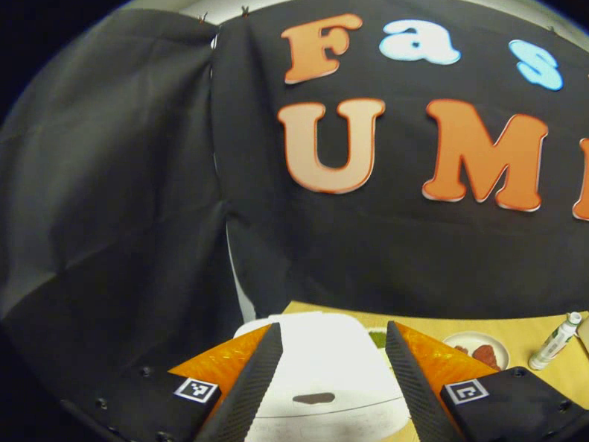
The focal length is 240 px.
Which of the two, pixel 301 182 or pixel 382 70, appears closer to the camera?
pixel 382 70

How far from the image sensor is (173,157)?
0.710 metres

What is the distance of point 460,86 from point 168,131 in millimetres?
897

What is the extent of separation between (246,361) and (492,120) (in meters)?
0.733

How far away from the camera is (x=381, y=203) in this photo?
642mm

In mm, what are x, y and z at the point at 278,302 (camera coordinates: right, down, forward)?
(-86, 431, 1050)

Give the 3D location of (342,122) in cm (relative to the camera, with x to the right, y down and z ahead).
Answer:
(13.0, -32.8, 63.1)

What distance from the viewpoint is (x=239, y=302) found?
1049 mm

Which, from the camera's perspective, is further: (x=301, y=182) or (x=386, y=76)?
(x=301, y=182)

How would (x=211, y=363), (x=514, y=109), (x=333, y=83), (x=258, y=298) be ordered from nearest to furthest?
(x=211, y=363)
(x=514, y=109)
(x=333, y=83)
(x=258, y=298)

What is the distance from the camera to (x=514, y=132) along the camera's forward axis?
385 mm

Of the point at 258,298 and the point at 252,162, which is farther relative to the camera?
the point at 258,298

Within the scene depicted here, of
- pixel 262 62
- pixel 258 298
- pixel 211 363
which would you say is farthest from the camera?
pixel 258 298

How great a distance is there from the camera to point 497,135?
0.417 metres

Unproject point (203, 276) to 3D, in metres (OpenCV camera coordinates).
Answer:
(-0.356, 0.232, 0.849)

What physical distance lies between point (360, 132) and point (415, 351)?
643 mm

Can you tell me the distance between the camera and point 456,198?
52.4cm

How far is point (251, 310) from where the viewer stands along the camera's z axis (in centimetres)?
109.6

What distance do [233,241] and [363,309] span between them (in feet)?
1.995

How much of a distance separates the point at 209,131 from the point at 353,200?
25.17 inches

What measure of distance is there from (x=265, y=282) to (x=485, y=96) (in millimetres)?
1128

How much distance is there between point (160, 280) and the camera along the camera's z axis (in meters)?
0.663

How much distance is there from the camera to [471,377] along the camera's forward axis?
0.188 ft
